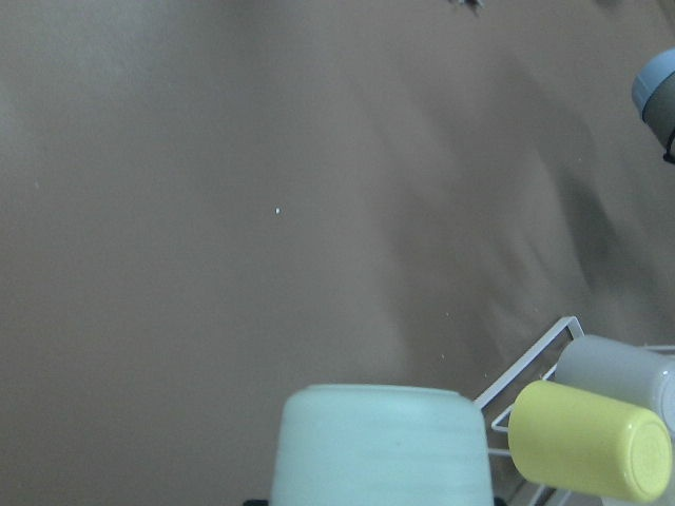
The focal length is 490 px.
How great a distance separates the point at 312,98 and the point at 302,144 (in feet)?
0.159

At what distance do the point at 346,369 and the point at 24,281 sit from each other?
0.769 ft

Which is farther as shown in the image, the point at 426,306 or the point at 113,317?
the point at 426,306

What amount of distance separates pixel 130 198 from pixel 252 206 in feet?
0.300

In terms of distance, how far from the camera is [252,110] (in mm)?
408

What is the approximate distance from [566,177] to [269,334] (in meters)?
0.434

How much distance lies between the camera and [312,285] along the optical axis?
40.3 cm

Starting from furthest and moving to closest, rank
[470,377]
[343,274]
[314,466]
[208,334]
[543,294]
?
[543,294]
[470,377]
[343,274]
[208,334]
[314,466]

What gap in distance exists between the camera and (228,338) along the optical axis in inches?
14.04

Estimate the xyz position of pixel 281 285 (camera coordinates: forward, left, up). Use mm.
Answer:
(388, 45, -23)

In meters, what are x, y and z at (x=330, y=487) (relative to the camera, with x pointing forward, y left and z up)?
(0.117, 0.002, -0.055)

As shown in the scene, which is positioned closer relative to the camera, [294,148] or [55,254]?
[55,254]

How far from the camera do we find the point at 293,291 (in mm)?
393

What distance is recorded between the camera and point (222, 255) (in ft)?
1.215

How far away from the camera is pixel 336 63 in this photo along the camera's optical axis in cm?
46.4

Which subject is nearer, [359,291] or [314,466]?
[314,466]

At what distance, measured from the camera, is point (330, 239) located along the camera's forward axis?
1.381ft

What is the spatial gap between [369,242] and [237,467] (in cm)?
21.2

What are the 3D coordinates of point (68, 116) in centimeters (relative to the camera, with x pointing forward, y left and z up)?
(32.9, 18.2, 9.4)

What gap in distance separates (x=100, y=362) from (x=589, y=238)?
549 mm

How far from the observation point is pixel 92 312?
31.5cm

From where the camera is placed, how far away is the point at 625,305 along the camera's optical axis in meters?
0.605

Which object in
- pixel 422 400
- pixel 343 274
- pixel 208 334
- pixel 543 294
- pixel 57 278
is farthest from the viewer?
pixel 543 294
